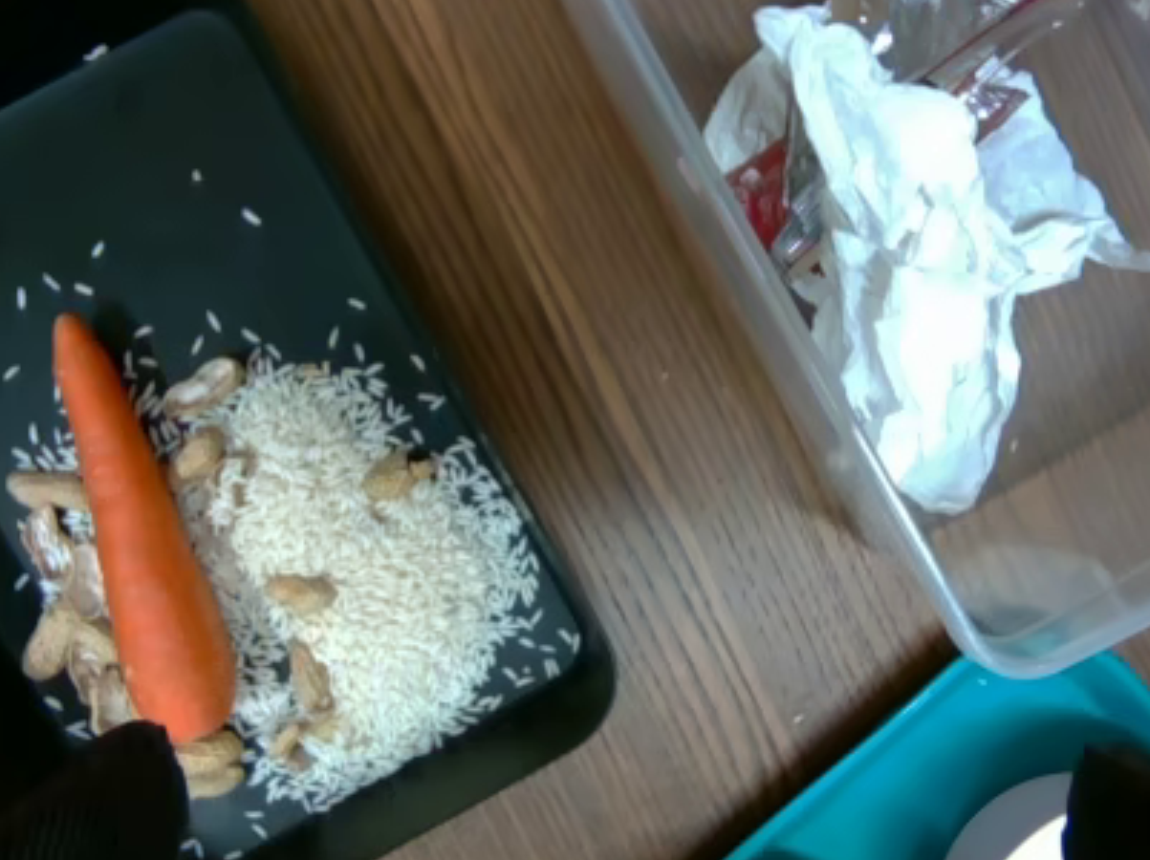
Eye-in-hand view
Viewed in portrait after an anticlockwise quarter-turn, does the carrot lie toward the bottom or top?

Bottom.

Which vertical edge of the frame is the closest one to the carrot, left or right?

Left.

